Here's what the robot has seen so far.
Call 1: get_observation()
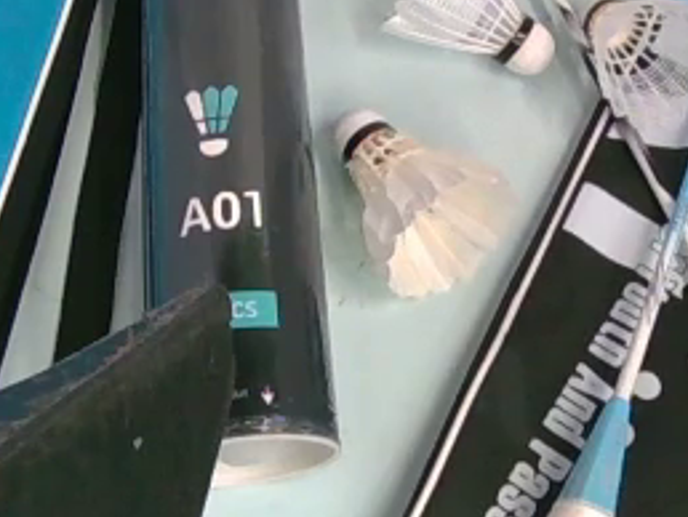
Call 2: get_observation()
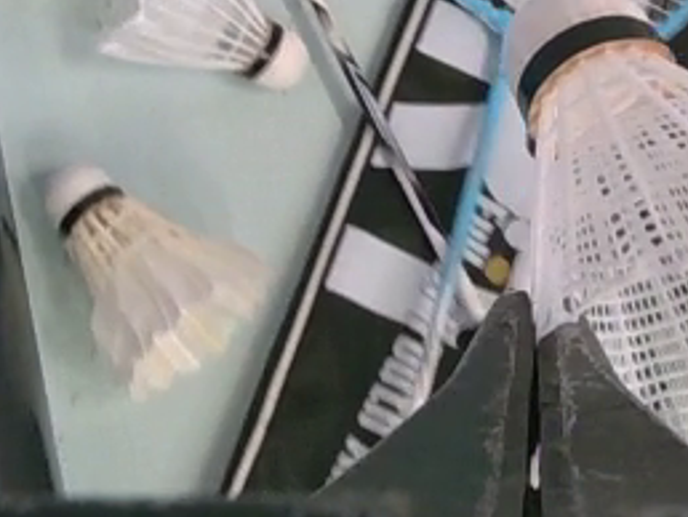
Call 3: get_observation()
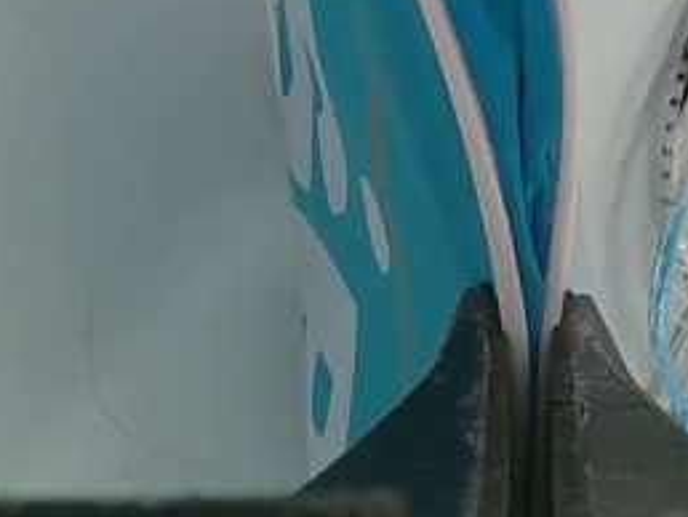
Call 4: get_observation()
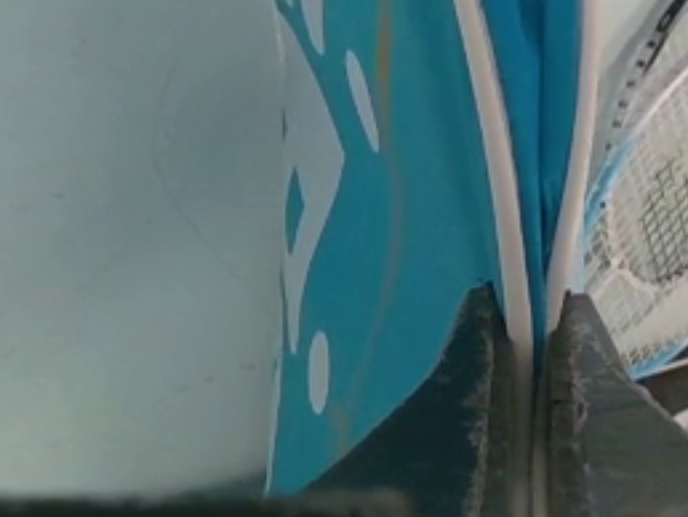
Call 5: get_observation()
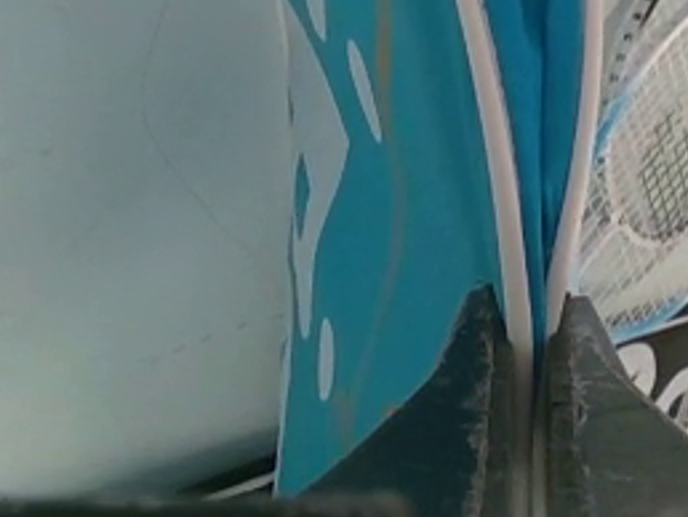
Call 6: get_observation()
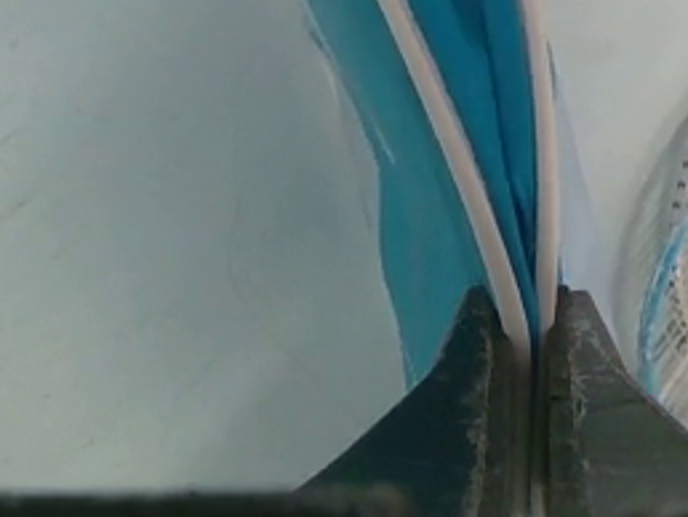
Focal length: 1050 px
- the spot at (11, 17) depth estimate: 31.0 cm
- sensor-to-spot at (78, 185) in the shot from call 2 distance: 40.0 cm
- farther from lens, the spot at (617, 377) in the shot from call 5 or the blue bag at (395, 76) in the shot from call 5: the blue bag at (395, 76) in the shot from call 5
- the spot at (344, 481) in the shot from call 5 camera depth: 8.4 cm
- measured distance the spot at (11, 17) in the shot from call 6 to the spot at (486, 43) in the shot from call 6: 19.8 cm
